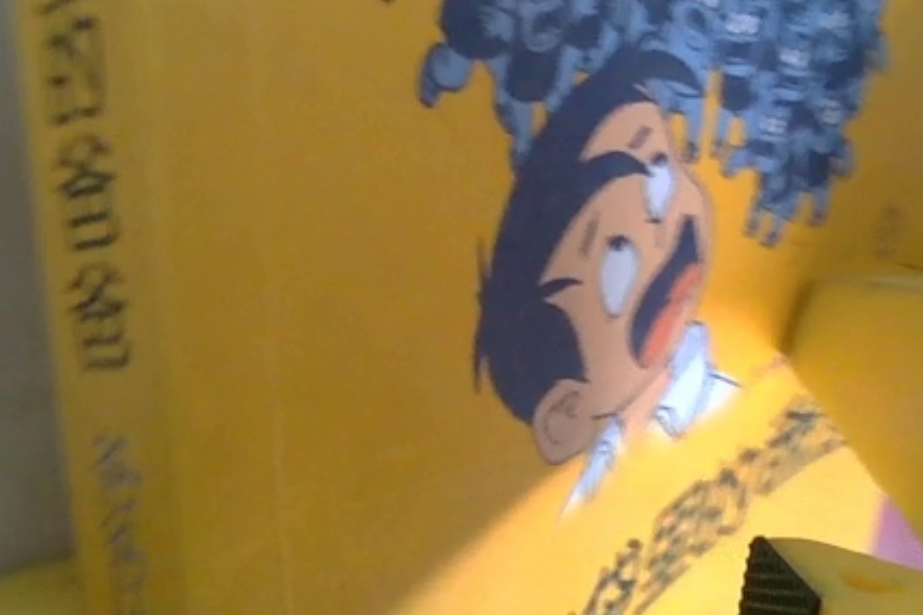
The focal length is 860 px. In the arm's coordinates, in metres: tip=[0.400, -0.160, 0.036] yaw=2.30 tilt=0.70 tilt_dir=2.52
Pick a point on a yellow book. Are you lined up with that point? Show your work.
Yellow book: pixel (473, 74)
Going straight down, the gripper lands at: (482, 572)
Gap right in the image ≈ -0.001 m
Gap up in the image ≈ 0.054 m
Image right, in the arm's axes = (cos(yaw), sin(yaw)) = (cos(2.30), sin(2.30)) = (-0.666, 0.746)
Image up, in the arm's axes = (-sin(yaw), cos(yaw)) = (-0.746, -0.666)
Move = gap right × image right + gap up × image up = -0.001 × (-0.666, 0.746) + 0.054 × (-0.746, -0.666) = (-0.040, -0.037) m
Goal = tip + move = (0.400, -0.160) + (-0.040, -0.037) = (0.360, -0.197) m
Length of the move = √((-0.040)² + (-0.037)²) = 0.054 m
Lined up (within 0.02 m)? 0.054 ≥ 0.02, so no
